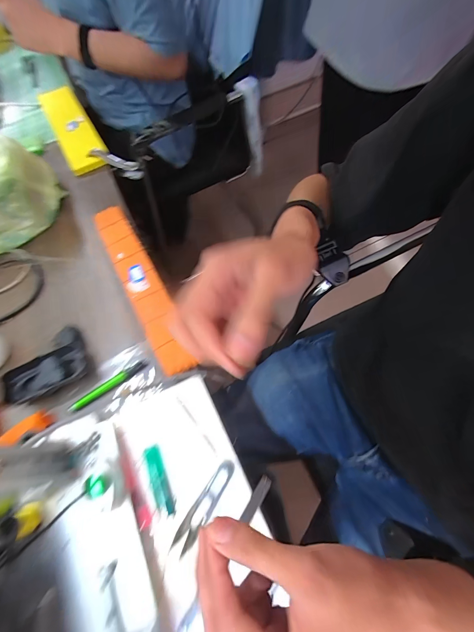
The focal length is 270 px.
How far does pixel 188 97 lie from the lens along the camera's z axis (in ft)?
2.345

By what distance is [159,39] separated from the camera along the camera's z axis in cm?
54.4

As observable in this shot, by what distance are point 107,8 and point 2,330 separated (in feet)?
2.269

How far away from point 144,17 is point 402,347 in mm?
749

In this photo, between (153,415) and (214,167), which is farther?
(214,167)

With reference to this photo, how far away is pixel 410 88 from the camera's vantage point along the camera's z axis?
611 mm

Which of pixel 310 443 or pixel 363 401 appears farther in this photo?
pixel 310 443

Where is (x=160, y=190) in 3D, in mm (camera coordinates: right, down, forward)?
(-232, -380, 816)

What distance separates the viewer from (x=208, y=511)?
30.5 cm

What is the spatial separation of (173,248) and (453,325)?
132.9cm

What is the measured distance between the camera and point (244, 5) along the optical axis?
567mm

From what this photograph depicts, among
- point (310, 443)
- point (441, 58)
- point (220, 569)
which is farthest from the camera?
point (441, 58)

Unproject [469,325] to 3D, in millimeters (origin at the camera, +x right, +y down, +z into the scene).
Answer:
(281, 11, 325)

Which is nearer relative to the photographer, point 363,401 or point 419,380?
point 419,380

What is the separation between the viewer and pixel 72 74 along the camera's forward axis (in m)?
0.723

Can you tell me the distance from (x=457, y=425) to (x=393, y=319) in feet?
0.468

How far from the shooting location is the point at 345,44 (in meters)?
0.634

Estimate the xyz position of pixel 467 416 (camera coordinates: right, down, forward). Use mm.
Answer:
(268, 117, 313)

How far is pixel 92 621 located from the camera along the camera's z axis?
0.260 metres

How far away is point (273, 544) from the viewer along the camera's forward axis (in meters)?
0.163

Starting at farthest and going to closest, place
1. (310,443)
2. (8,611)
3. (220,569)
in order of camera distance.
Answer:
(310,443)
(8,611)
(220,569)

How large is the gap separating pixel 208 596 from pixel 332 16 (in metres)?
0.950

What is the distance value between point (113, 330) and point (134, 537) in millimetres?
263
